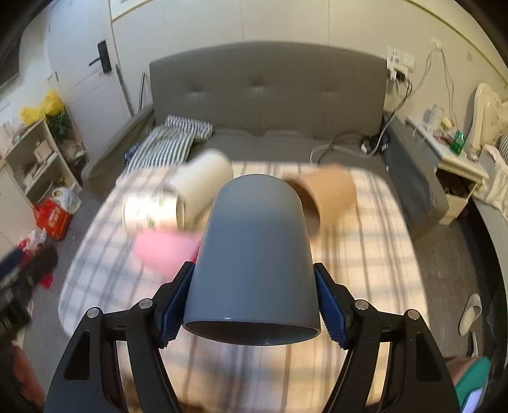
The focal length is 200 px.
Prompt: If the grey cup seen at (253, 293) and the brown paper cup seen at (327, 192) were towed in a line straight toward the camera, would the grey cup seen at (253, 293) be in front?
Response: yes

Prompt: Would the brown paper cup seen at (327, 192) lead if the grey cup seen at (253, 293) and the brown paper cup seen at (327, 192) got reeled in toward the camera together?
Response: no

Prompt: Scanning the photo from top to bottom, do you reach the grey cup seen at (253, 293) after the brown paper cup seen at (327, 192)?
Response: yes

